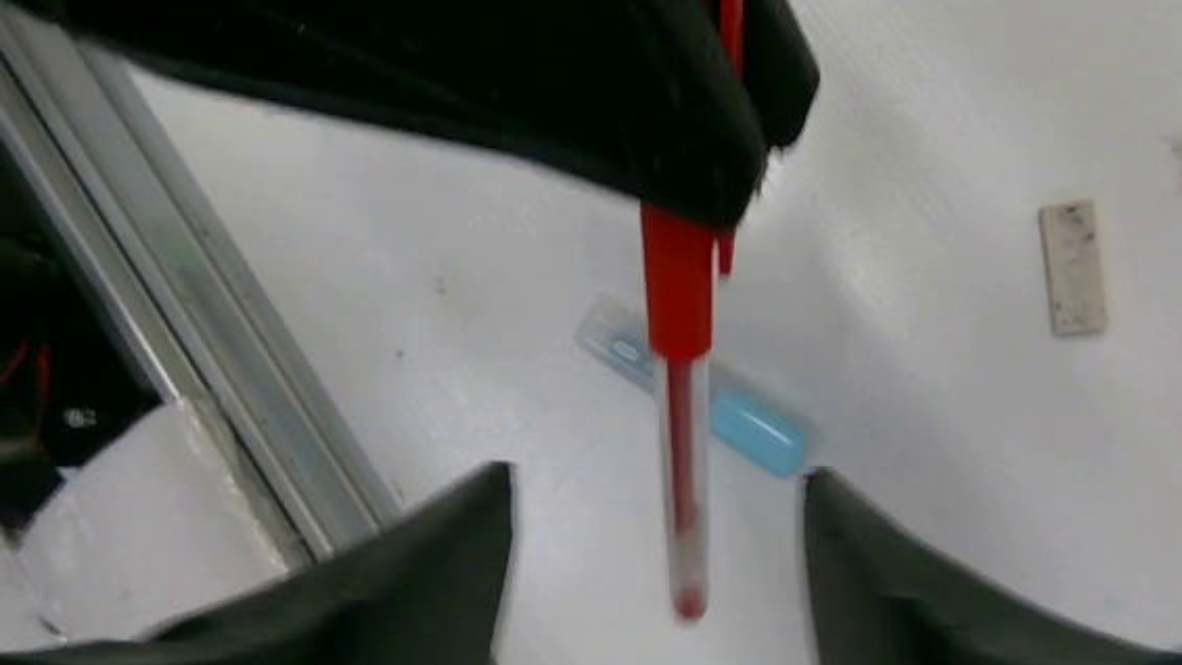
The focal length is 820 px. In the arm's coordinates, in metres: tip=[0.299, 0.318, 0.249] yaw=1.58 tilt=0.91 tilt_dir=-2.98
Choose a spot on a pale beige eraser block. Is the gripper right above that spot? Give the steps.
Pale beige eraser block: at (1076, 287)
Going straight down, the gripper lands at: (772, 434)
Offset right in the picture ≈ 0.126 m
Offset up in the picture ≈ 0.063 m
Picture right, in the arm's axes = (cos(yaw), sin(yaw)) = (cos(1.58), sin(1.58)) = (-0.009, 1.000)
Picture up, in the arm's axes = (-sin(yaw), cos(yaw)) = (-1.000, -0.009)
Move = offset right × picture right + offset up × picture up = 0.126 × (-0.009, 1.000) + 0.063 × (-1.000, -0.009) = (-0.064, 0.125) m
Target = tip + move = (0.299, 0.318) + (-0.064, 0.125) = (0.235, 0.443) m
Distance to move = √((-0.064)² + 0.125²) = 0.140 m
Lined up (within 0.02 m)? 0.140 ≥ 0.02, so no
